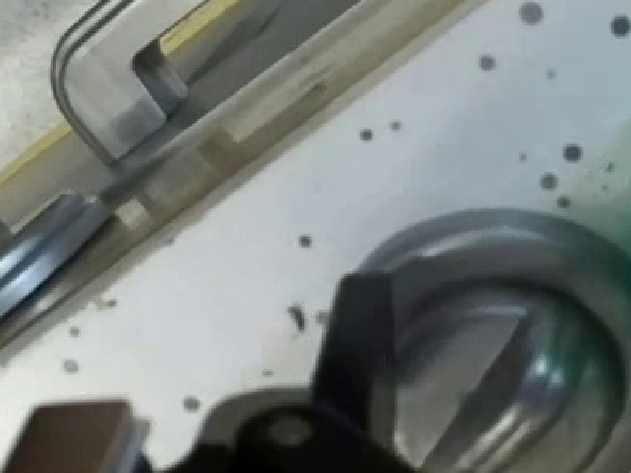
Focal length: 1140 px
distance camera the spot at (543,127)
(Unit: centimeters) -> Roughly 15.7 centimeters.
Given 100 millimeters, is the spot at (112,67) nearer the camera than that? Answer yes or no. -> No.
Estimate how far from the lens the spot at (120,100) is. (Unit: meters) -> Close to 0.316 meters.
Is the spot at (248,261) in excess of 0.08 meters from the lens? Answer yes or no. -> Yes.
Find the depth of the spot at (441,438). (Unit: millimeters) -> Around 168 millimeters.
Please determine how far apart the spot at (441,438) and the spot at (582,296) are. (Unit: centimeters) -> I get 3.0 centimeters.
